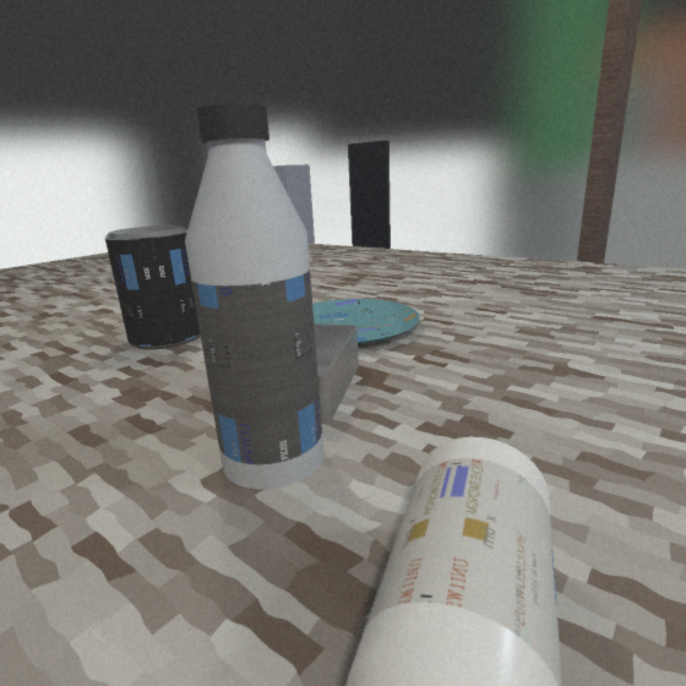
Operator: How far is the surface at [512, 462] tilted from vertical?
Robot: 64 degrees
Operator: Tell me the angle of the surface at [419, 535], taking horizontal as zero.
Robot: 34 degrees
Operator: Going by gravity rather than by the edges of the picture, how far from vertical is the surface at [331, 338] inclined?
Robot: 0 degrees
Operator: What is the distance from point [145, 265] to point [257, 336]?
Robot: 25.6 centimetres
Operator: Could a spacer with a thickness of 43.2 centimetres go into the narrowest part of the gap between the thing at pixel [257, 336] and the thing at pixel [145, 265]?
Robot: nope
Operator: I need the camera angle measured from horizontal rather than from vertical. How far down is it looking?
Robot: 20 degrees
